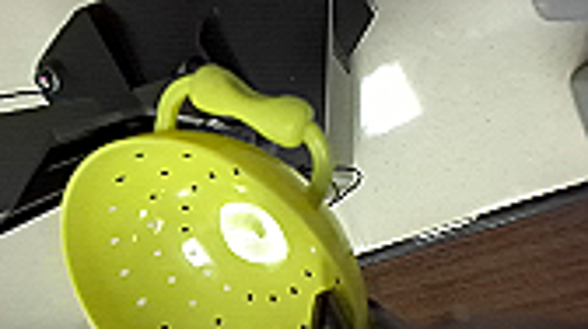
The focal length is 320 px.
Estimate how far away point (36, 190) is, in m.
0.26
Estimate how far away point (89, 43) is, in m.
0.61
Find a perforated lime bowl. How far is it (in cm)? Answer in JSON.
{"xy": [211, 236], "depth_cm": 15.8}
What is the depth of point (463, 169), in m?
0.76
